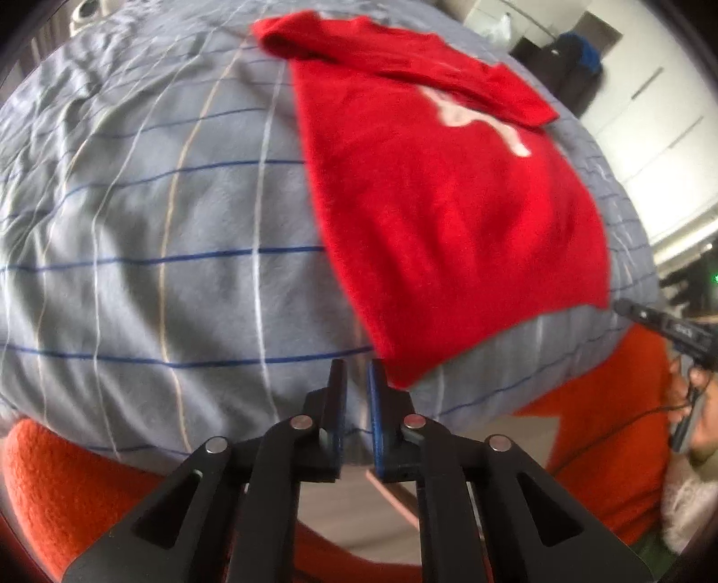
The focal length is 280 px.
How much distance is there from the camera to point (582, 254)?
22.0 cm

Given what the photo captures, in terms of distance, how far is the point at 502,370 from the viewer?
0.18m

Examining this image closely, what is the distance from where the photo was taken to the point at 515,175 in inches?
8.10

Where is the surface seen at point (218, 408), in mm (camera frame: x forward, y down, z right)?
(120, 57, -70)

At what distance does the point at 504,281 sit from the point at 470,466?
0.16 m

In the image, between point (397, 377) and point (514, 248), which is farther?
point (514, 248)

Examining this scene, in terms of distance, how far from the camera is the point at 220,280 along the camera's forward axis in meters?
0.13

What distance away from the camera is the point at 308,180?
0.522 feet

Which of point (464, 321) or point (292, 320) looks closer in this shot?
point (292, 320)

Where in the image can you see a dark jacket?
(570, 67)

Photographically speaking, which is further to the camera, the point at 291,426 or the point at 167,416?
the point at 167,416

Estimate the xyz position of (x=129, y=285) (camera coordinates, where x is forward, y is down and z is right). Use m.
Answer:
(0.114, -0.006, -0.124)

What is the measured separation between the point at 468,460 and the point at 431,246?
0.13 meters

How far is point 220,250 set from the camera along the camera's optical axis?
0.442ft

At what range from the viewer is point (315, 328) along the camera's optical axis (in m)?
0.14

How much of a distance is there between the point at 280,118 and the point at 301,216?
92 mm

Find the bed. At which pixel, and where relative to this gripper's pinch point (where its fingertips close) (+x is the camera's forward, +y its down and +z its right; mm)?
(180,224), offset (0, -75, -100)

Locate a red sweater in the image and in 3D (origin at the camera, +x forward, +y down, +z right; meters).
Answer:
(449, 215), at (0.177, -0.055, 0.064)

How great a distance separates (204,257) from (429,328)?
134 mm

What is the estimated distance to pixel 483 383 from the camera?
0.581ft
